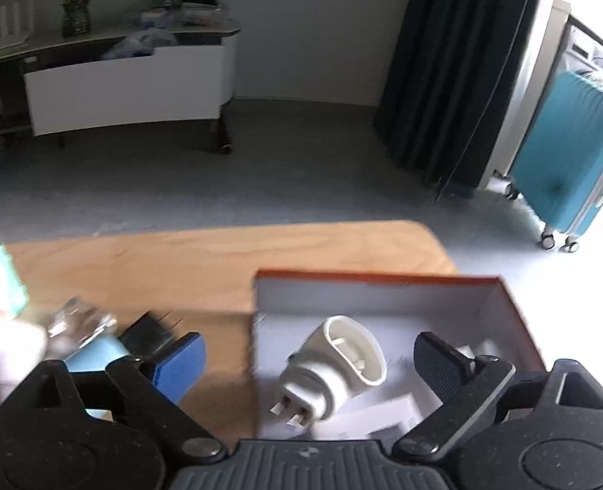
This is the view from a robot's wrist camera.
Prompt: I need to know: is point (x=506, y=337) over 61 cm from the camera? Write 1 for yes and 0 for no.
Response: 0

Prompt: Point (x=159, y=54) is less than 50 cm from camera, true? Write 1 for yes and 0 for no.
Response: 0

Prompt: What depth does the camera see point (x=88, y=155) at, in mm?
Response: About 1131 mm.

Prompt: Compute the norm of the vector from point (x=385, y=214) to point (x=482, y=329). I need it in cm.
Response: It's about 82.6 cm.

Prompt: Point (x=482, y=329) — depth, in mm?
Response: The depth is 318 mm.

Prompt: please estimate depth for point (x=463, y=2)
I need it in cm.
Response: Roughly 92.4 cm from the viewpoint.

